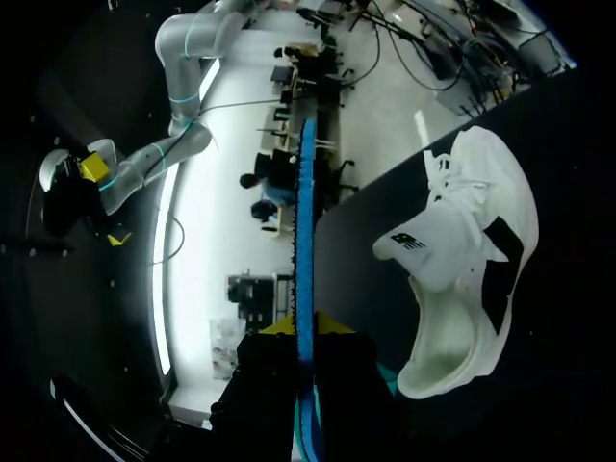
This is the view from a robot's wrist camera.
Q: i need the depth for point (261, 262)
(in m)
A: 3.02 meters
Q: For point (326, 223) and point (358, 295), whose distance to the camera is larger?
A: point (326, 223)
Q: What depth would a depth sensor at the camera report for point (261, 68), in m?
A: 3.28 meters
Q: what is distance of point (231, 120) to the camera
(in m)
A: 3.10 meters
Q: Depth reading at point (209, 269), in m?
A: 2.83 meters
